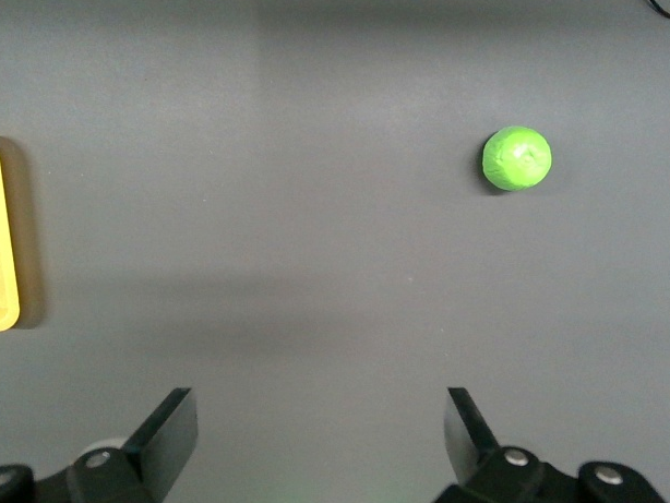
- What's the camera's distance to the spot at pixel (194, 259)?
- 0.573 m
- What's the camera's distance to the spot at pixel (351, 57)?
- 0.513 m
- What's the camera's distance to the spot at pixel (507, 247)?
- 0.557 m
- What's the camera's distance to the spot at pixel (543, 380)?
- 0.596 m
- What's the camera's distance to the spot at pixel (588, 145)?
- 0.526 m
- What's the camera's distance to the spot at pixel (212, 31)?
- 0.511 m
